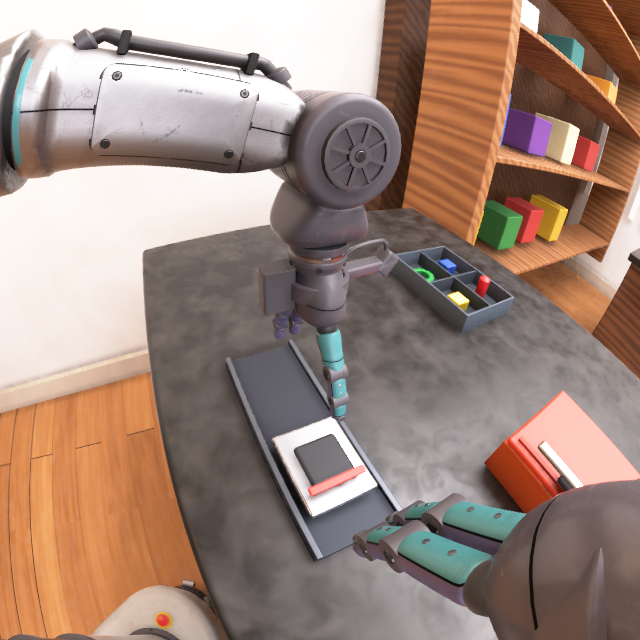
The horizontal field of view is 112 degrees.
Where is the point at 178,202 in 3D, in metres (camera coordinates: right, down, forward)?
(-0.521, -0.432, 1.081)

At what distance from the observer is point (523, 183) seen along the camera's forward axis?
170.7 centimetres

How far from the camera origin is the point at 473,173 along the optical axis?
86.5cm

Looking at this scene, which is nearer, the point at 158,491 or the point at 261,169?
the point at 261,169

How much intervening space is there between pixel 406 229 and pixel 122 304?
1.13 metres

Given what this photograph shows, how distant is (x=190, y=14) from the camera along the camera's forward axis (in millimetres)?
668

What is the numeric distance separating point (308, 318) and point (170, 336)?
0.32m

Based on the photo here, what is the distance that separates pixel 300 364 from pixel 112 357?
51.85 inches

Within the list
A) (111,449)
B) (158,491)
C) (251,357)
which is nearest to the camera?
(251,357)

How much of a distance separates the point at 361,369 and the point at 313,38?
1187mm

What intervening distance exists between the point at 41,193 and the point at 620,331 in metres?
2.86

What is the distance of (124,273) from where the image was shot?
3.716 ft

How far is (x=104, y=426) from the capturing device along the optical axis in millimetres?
1163

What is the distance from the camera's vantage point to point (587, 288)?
241.2 cm

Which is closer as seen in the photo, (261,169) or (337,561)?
(261,169)

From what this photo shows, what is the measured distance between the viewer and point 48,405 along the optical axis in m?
1.18

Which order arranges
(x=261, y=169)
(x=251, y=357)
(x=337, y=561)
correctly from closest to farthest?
(x=261, y=169) < (x=337, y=561) < (x=251, y=357)

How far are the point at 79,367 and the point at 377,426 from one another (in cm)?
150.1

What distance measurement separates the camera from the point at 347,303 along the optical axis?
529 millimetres

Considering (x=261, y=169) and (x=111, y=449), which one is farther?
(x=111, y=449)

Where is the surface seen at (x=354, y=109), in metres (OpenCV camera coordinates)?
(0.015, -0.093, 0.125)

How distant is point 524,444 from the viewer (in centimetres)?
26.8

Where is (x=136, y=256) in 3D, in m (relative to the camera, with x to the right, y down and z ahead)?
(-0.709, -0.246, 1.120)
